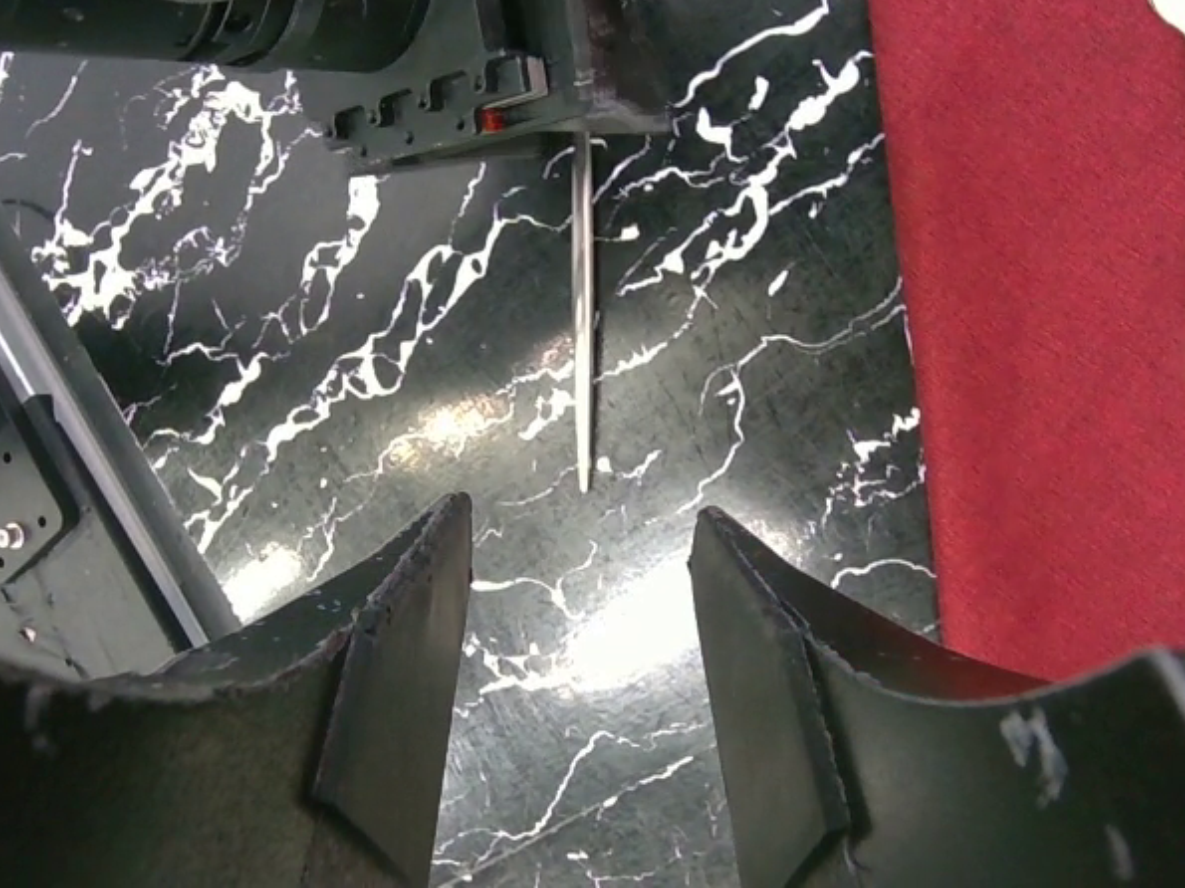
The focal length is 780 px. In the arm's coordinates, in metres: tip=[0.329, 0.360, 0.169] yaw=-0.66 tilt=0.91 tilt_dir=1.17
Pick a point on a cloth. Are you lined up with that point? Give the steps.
Cloth: at (1044, 102)
Where the gripper would land if it went straight down: (705, 468)
Offset right in the picture ≈ 0.111 m
Offset up in the picture ≈ 0.119 m
Picture right, in the arm's axes = (cos(yaw), sin(yaw)) = (cos(-0.66), sin(-0.66)) = (0.790, -0.613)
Picture up, in the arm's axes = (-sin(yaw), cos(yaw)) = (0.613, 0.790)
Move = offset right × picture right + offset up × picture up = 0.111 × (0.790, -0.613) + 0.119 × (0.613, 0.790) = (0.161, 0.026) m
Target = tip + move = (0.329, 0.360) + (0.161, 0.026) = (0.490, 0.386) m
Length of the move = √(0.161² + 0.026²) = 0.163 m
Lined up (within 0.02 m)? 0.163 ≥ 0.02, so no
